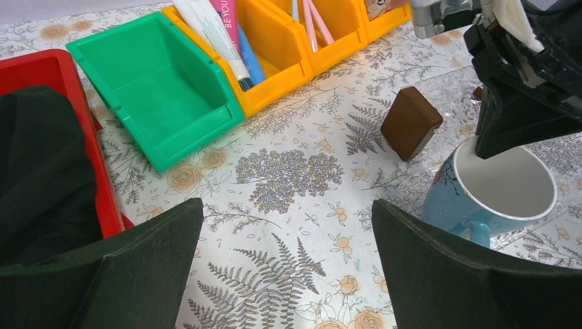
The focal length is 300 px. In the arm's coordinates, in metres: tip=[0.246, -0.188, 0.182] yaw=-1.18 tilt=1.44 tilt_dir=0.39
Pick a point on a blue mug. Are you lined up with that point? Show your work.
Blue mug: at (490, 195)
Spot straight below the gripper: (278, 280)
Error right in the image: about 0.208 m
Error up in the image: about 0.071 m
Image right, in the arm's axes = (cos(yaw), sin(yaw)) = (cos(-1.18), sin(-1.18)) = (0.381, -0.925)
Image up, in the arm's axes = (-sin(yaw), cos(yaw)) = (0.925, 0.381)
Move = error right * image right + error up * image up = 0.208 * (0.381, -0.925) + 0.071 * (0.925, 0.381) = (0.145, -0.165) m
Goal = tip + move = (0.246, -0.188) + (0.145, -0.165) = (0.391, -0.353) m
Distance to move = sqrt(0.145^2 + (-0.165)^2) = 0.220 m
Lined up (within 0.02 m)? 0.220 >= 0.02, so no
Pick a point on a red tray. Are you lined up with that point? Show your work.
Red tray: at (43, 68)
Spot straight below the gripper: (278, 280)
Error right in the image: about -0.278 m
Error up in the image: about 0.210 m
Image right, in the arm's axes = (cos(yaw), sin(yaw)) = (cos(-1.18), sin(-1.18)) = (0.381, -0.925)
Image up, in the arm's axes = (-sin(yaw), cos(yaw)) = (0.925, 0.381)
Move = error right * image right + error up * image up = -0.278 * (0.381, -0.925) + 0.210 * (0.925, 0.381) = (0.088, 0.337) m
Goal = tip + move = (0.246, -0.188) + (0.088, 0.337) = (0.334, 0.149) m
Distance to move = sqrt(0.088^2 + 0.337^2) = 0.348 m
Lined up (within 0.02 m)? 0.348 >= 0.02, so no
